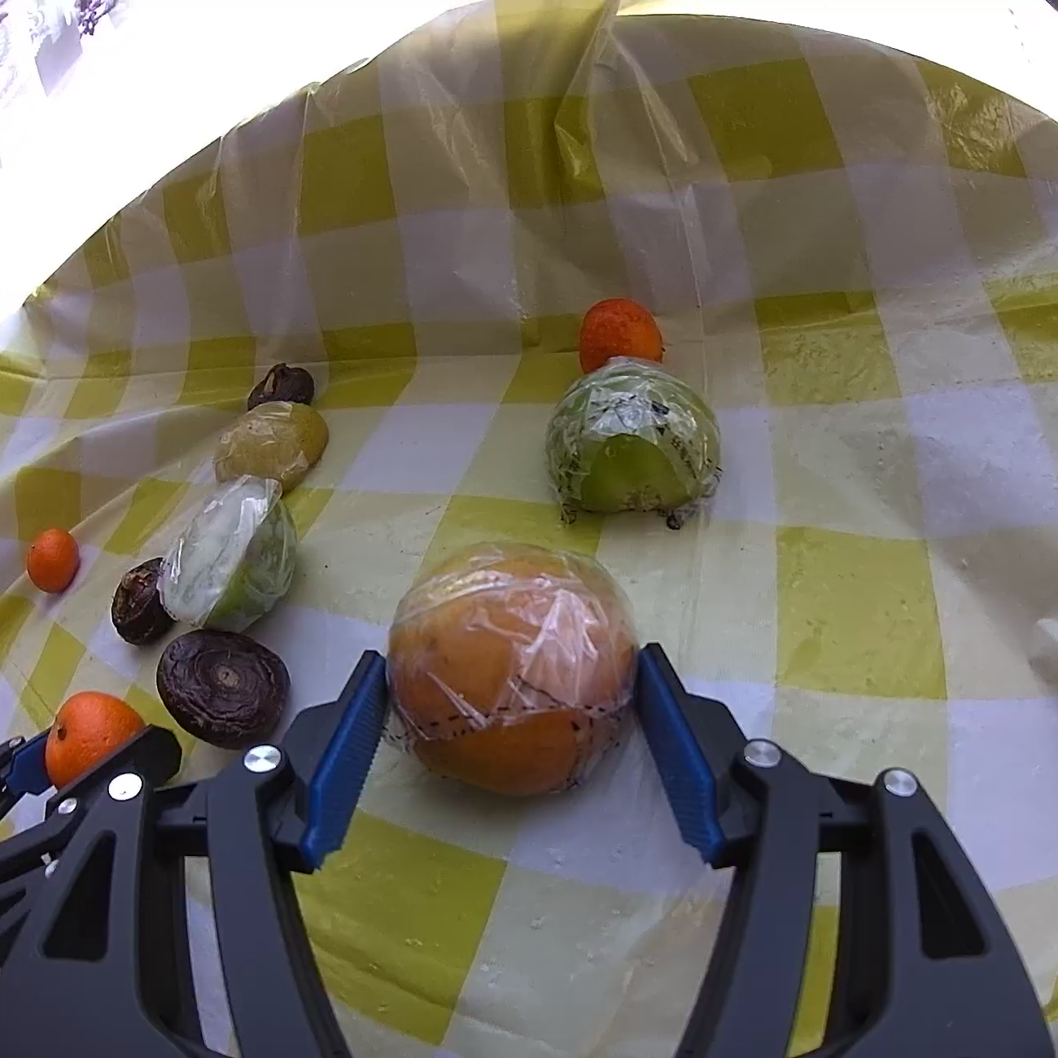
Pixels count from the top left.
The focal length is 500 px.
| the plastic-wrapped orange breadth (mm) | 55 |
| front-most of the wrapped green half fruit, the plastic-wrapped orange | plastic-wrapped orange |
